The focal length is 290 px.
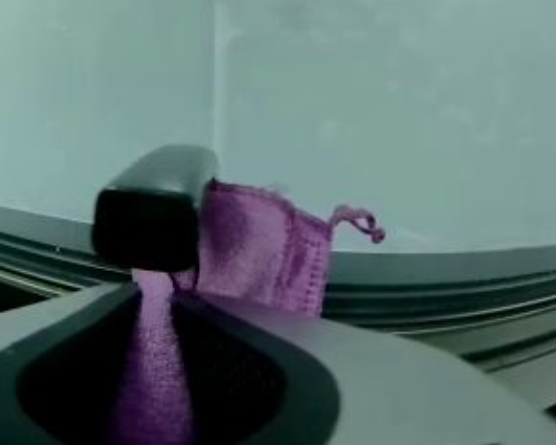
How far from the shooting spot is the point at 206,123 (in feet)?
0.603

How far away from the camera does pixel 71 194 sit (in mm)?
180

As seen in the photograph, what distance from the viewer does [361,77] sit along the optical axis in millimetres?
194

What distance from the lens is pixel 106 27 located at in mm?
153

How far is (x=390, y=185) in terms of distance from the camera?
0.214m

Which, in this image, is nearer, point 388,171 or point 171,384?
point 171,384

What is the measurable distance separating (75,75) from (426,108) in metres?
0.264

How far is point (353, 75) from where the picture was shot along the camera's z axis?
0.192 metres

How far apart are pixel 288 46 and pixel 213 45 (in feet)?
0.172

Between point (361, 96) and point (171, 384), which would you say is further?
point (361, 96)

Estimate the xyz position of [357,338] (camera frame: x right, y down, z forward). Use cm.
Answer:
(2.4, 3.3, 8.9)

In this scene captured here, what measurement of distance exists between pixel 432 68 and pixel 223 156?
169 mm

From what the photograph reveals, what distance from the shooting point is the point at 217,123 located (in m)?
0.185

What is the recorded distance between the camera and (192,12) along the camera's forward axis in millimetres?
163

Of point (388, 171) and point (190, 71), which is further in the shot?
point (388, 171)

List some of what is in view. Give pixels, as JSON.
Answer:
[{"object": "purple cloth", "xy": [265, 246]}]

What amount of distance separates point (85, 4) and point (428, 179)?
0.294m

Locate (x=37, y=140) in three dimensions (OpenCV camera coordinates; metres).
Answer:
(-0.182, -0.056, 0.165)
